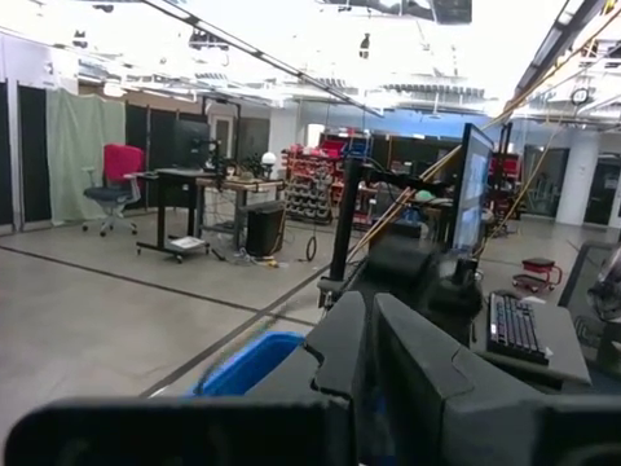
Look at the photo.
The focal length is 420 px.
Which of the two, pixel 591,136 or pixel 361,165, is further from the camera?
pixel 591,136
distance pixel 111,390 and pixel 148,306
In metres, please. Round it.
0.9m
Pixel 170,333 or pixel 608,364, farther from camera?
pixel 170,333
How do pixel 148,306 and pixel 111,390 compare, which is closer to the camera?
pixel 111,390
Work out how far pixel 593,168 is from the camera's viewpoint. In metres, please. Round it.
4.9m
what's the real distance pixel 361,165 to pixel 170,333
In metres, please. Round it.
1.9m
I'd like to know the distance between pixel 591,136 and pixel 608,364. In metres, please. Round it.
4.0m
